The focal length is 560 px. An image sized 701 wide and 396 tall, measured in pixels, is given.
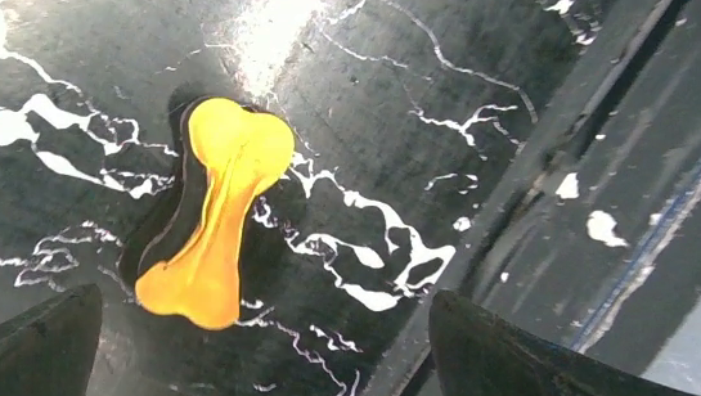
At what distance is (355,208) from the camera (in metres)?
0.216

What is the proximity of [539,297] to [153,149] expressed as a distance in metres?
0.188

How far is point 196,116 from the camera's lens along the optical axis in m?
0.162

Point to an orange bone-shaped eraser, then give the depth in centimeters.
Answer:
(214,211), 16.9 centimeters

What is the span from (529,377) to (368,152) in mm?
125

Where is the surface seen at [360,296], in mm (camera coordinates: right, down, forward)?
(4, 41, 229)

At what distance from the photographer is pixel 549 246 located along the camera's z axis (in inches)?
10.36

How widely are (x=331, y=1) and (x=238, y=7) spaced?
31 millimetres

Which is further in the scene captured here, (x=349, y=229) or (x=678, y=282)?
(x=678, y=282)

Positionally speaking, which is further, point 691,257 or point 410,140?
point 691,257

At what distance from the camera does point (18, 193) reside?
0.165 meters

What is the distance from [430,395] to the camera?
262 mm

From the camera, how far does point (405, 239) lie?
0.752 feet

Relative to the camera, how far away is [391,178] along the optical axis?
218 mm

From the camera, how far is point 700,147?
277mm

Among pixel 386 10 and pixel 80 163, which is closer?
pixel 80 163

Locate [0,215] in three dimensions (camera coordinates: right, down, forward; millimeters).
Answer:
(-112, 5, 165)

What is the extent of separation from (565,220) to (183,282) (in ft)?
0.571
